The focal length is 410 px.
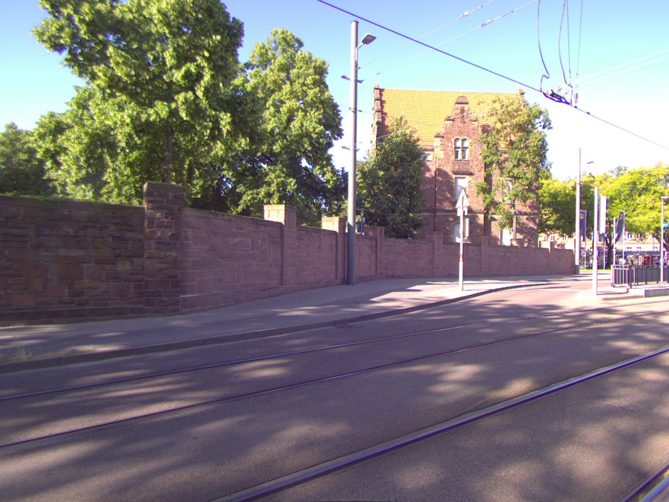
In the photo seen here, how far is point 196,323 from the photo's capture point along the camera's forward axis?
7985 mm

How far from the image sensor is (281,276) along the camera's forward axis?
13017 millimetres

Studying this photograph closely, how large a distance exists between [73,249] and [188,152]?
13256 millimetres

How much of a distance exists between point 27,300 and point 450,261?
2150cm

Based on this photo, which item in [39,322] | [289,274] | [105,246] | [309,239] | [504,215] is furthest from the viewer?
[504,215]

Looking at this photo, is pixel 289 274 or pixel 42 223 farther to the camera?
pixel 289 274

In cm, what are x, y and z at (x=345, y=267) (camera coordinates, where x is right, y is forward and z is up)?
(49, 1690, -64)

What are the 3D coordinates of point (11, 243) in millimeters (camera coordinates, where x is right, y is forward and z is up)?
(-5942, 7921, 126)

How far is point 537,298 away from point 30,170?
70008 millimetres

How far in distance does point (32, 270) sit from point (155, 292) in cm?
215

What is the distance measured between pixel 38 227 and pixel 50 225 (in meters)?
0.19

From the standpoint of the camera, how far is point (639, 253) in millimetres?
70552

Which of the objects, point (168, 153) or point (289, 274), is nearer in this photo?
point (289, 274)

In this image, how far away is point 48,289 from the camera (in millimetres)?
8167

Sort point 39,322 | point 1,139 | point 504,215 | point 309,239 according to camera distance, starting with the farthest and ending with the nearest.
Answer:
1. point 1,139
2. point 504,215
3. point 309,239
4. point 39,322

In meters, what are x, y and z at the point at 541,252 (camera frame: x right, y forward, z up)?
(16.77, 32.48, -0.09)

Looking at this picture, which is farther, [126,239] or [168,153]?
[168,153]

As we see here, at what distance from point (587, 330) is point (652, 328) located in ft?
5.23

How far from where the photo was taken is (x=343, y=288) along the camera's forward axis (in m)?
14.5

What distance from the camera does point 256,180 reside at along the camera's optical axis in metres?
34.0

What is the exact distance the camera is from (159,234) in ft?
29.8

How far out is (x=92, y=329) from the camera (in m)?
7.40

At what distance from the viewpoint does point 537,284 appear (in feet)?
67.2
